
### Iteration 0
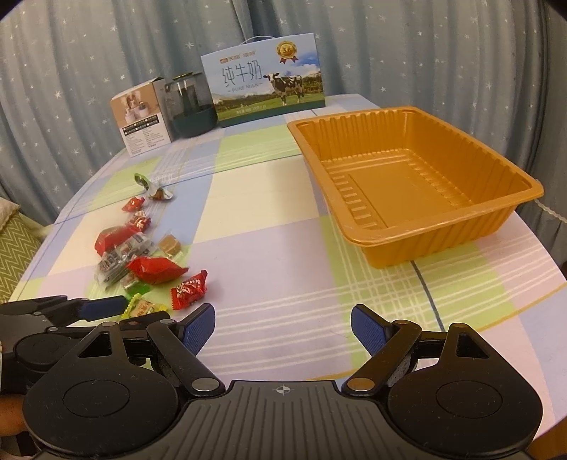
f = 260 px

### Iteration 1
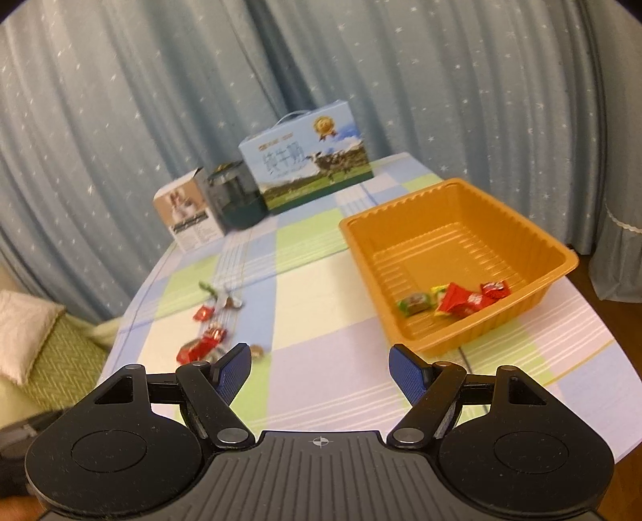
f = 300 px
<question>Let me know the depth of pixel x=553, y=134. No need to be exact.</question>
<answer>About 30 inches.</answer>
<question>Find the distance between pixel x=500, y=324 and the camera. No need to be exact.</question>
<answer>Approximately 11 inches.</answer>
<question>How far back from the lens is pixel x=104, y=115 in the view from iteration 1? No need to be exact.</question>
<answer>The depth is 27 inches.</answer>
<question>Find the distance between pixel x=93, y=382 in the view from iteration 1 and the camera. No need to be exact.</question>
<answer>It's about 36 inches away.</answer>
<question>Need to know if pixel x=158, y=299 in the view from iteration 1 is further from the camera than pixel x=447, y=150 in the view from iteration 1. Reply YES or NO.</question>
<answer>NO.</answer>
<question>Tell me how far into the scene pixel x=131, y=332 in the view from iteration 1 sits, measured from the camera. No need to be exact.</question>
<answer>Estimated at 22 inches.</answer>
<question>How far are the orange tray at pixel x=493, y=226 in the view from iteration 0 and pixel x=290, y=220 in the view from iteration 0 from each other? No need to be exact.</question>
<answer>Close to 9 inches.</answer>
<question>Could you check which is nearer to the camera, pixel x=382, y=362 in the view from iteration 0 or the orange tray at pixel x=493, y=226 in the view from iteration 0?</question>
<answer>It's pixel x=382, y=362 in the view from iteration 0.</answer>
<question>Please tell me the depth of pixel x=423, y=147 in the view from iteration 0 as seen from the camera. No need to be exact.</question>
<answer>Pixel x=423, y=147 in the view from iteration 0 sits about 13 inches away.</answer>
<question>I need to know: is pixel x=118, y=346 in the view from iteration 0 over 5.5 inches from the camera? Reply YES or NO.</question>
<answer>NO.</answer>
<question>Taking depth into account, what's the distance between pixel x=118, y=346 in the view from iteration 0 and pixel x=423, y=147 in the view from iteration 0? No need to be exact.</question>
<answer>Looks like 16 inches.</answer>
